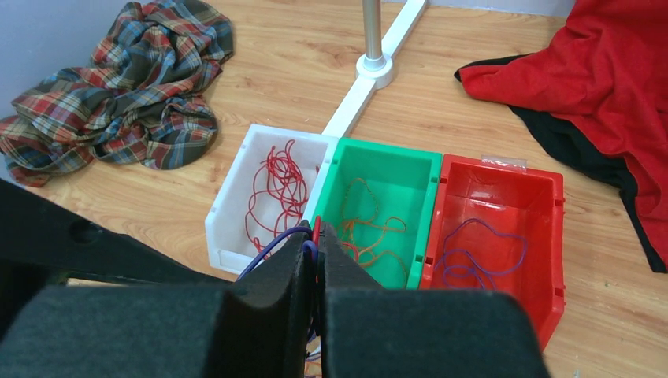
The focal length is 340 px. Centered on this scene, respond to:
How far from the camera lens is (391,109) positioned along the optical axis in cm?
51.4

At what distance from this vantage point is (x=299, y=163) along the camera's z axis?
44.8cm

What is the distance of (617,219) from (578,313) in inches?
4.93

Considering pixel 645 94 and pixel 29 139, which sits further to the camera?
pixel 29 139

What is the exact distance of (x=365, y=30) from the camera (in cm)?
46.3

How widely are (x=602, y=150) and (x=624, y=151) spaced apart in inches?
0.92

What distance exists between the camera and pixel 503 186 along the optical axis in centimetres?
37.8

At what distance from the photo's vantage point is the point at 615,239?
0.379m

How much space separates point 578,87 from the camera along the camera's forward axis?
0.426 meters

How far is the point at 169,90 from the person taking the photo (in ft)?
1.719

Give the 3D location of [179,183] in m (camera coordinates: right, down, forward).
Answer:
(-0.230, -0.006, 0.514)

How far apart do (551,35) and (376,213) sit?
16.11 inches

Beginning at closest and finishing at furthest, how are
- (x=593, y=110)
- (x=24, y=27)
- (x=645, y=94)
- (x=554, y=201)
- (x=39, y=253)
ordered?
(x=39, y=253) → (x=554, y=201) → (x=645, y=94) → (x=593, y=110) → (x=24, y=27)

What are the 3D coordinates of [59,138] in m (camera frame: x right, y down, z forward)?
(-0.401, -0.072, 0.495)

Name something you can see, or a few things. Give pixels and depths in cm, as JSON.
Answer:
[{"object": "white bin", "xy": [229, 208], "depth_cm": 40.9}, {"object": "red bin", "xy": [551, 205], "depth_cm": 33.5}, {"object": "green bin", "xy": [429, 168], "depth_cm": 39.2}]

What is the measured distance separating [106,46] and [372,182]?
0.500m

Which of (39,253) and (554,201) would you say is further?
(554,201)

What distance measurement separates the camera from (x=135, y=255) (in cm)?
12.7
